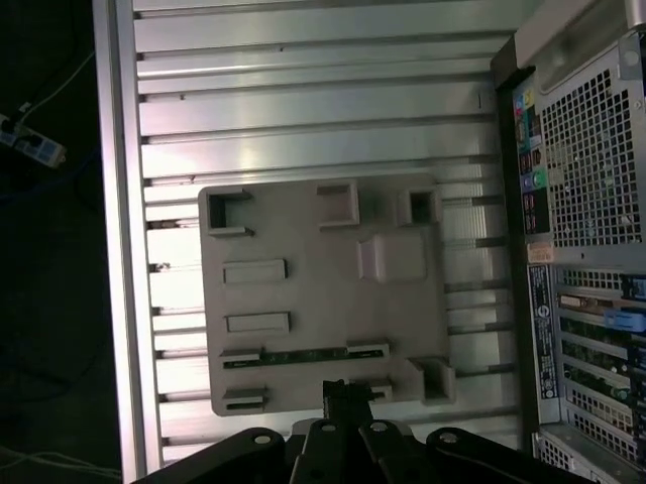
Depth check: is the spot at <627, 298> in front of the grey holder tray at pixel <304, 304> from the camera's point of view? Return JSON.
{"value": true}
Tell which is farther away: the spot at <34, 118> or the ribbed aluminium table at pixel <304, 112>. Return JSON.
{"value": "spot at <34, 118>"}
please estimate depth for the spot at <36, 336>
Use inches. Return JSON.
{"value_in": 45.4}
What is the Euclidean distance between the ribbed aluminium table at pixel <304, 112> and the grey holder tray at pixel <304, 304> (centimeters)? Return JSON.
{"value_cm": 17.7}
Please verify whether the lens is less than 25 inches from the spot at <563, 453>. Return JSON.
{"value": true}
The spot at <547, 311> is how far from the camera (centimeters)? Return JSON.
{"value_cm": 35.2}
